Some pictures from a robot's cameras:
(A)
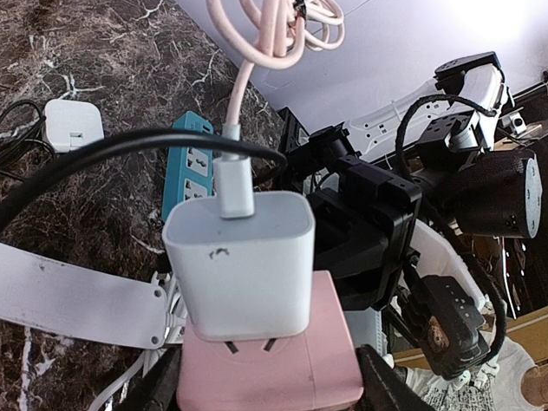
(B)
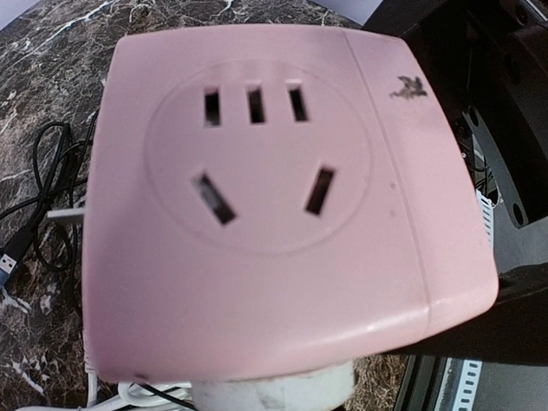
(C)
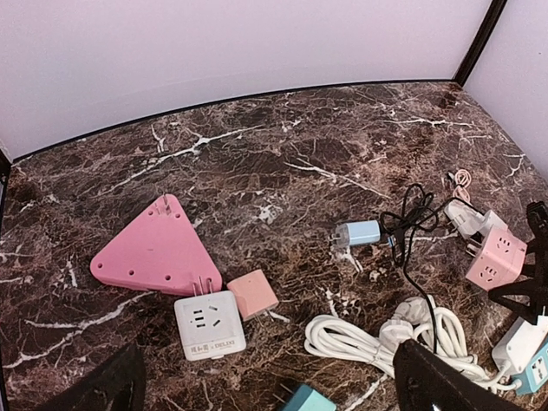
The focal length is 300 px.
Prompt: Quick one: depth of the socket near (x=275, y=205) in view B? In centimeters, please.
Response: about 3.5cm

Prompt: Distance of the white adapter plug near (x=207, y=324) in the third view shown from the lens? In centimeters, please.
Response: about 24.4cm

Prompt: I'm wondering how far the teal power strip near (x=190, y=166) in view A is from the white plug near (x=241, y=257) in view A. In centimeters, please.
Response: about 28.1cm

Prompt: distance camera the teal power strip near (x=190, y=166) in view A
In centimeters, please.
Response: about 33.4cm

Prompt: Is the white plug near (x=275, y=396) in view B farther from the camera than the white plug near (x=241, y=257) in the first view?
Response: no

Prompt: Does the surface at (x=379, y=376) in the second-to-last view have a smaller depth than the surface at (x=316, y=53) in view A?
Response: yes

